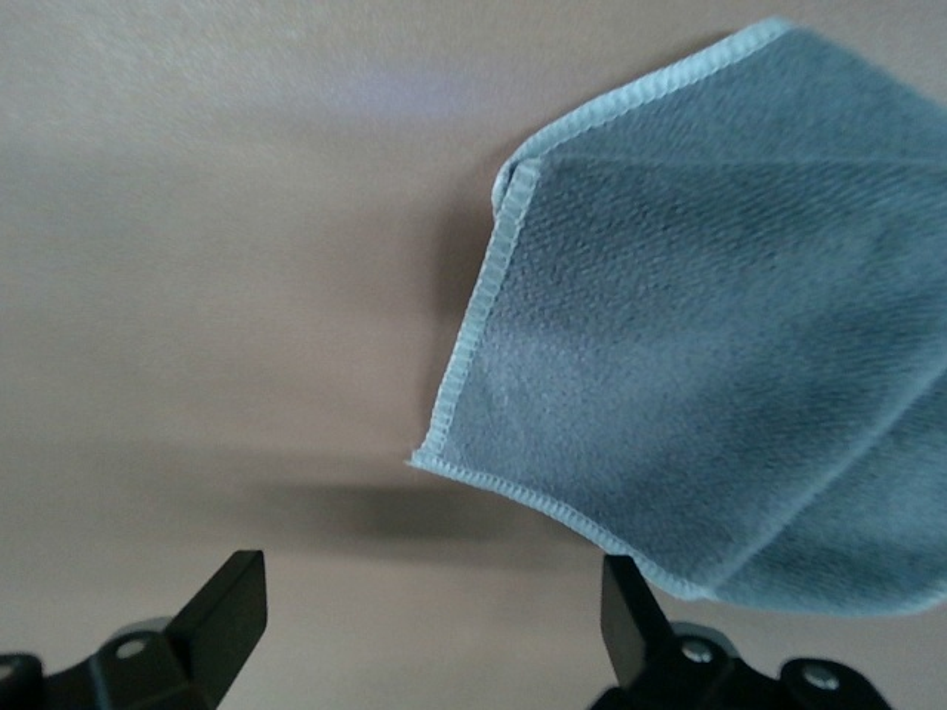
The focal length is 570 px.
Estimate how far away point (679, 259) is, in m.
0.148
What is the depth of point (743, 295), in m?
0.152
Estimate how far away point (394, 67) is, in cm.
14.1
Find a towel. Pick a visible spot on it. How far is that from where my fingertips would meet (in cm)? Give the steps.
Where the fingertips would meet: pixel (439, 565), depth ≈ 16.4 cm
Towel: pixel (696, 370), depth ≈ 16.1 cm
Ahead = object depth - fingertip depth = 16.1 - 16.4 = -0.3 cm
Right of the fingertips ≈ 7.2 cm
Down from the fingertips ≈ -5.6 cm
Straight-line distance = √(ahead² + right² + down²) = √((-0.3)² + 7.2² + (-5.6)²) = 9.1 cm
